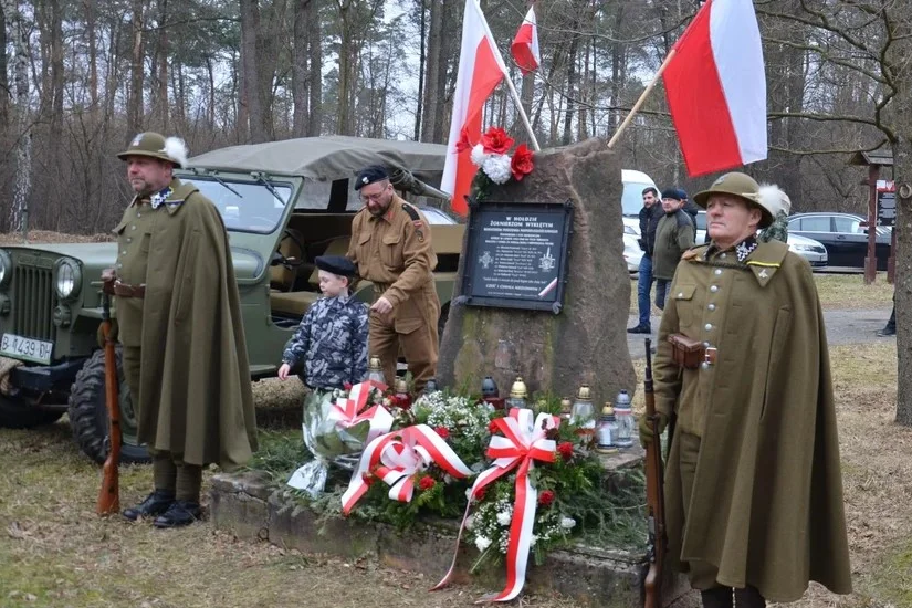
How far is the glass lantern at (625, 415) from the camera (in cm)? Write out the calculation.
Edges: (622, 389), (627, 447)
True span ≈ 28.0 cm
Apparent span = sqrt((627 - 622)^2 + (447 - 389)^2) = 58 px
Focal length ≈ 1140 px
Distance from the camera = focal length * true span / apparent span = 1140 * 28.0 / 58 = 550.3 cm
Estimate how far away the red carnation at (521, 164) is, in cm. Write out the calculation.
Edges: (521, 144), (521, 180)
True span ≈ 18.8 cm
Apparent span = 180 - 144 = 36 px
Distance from the camera = focal length * true span / apparent span = 1140 * 18.8 / 36 = 595.3 cm
